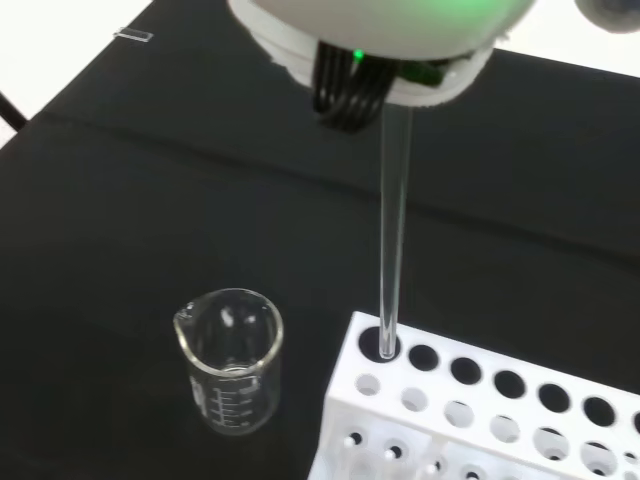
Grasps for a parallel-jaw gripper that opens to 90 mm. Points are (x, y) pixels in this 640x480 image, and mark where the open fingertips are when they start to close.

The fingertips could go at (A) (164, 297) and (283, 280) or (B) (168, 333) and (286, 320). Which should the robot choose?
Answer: B

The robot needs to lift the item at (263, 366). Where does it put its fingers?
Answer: [[165, 362], [295, 344]]

